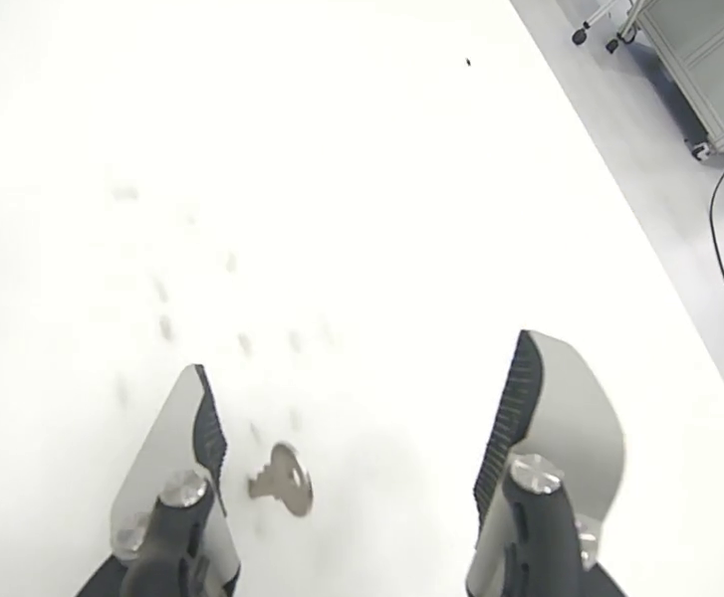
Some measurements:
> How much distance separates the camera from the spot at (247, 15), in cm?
23.0 cm
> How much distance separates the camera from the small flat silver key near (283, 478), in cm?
14.3 cm
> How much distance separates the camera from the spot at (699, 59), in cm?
270.3 cm
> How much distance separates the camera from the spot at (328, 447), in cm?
15.4 cm
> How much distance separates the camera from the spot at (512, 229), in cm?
25.1 cm
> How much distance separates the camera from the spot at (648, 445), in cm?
23.1 cm
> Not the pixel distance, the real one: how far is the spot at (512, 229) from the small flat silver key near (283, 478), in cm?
17.5 cm
